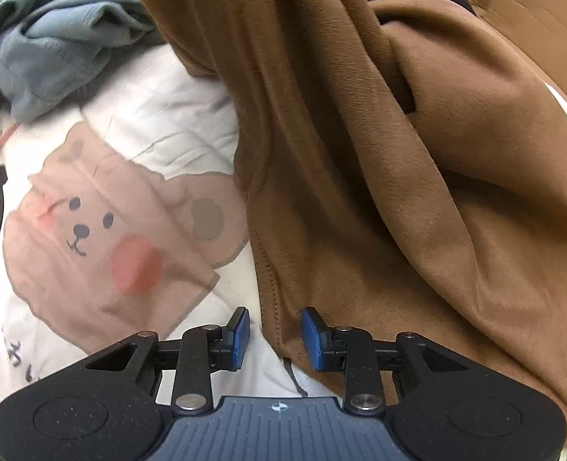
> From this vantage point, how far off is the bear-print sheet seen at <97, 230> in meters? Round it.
0.17m
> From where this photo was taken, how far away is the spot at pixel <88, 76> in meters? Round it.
0.24m
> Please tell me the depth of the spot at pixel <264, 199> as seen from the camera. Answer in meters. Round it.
0.16m
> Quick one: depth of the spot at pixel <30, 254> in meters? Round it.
0.17m
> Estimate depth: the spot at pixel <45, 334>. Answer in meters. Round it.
0.14m
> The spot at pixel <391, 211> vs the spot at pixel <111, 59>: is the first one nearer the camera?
Yes
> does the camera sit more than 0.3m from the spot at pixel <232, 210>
No
